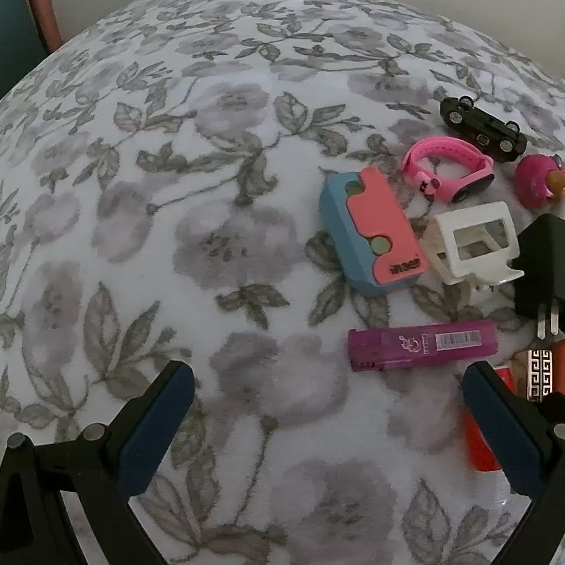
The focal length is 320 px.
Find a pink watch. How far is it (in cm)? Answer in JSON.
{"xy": [449, 170], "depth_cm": 21.1}
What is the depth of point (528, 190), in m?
0.193
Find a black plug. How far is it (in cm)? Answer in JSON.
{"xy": [551, 269], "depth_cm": 14.3}
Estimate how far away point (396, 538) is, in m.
0.116
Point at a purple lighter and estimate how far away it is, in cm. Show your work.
Location: (423, 345)
Endpoints: (421, 325), (424, 366)
Apparent size = √((424 − 421)² + (366 − 325)²) = 41 px
Actual size ≈ 2.0 cm
Depth = focal length × actual size / apparent size = 320 × 2.0 / 41 = 15.6 cm
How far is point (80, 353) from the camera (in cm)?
13.9
